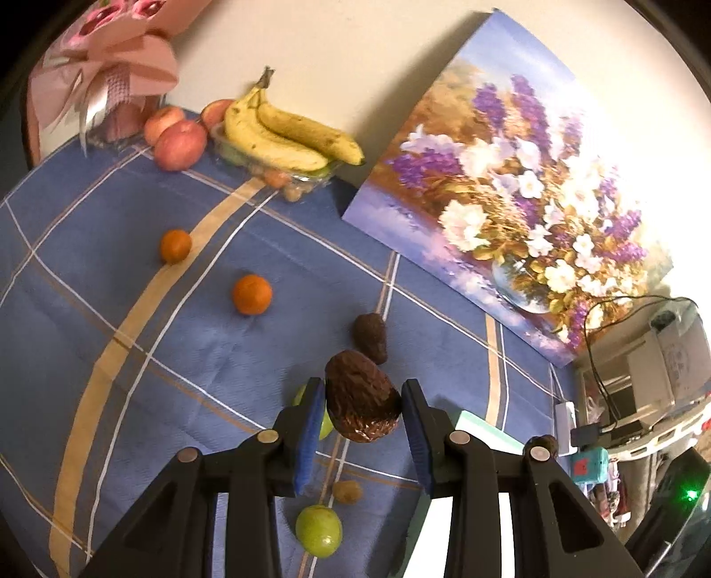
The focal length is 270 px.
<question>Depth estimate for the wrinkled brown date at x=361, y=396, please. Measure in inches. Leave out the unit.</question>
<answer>4.5</answer>
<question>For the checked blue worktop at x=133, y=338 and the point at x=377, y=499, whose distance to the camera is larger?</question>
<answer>point at x=377, y=499</answer>
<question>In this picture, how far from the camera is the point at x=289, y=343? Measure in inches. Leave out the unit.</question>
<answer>10.1</answer>
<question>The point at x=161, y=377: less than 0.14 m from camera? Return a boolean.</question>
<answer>False</answer>
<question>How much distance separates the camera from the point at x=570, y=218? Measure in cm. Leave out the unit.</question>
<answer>30.3</answer>
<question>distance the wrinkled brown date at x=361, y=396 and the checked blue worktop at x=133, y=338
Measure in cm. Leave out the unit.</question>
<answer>21.4</answer>
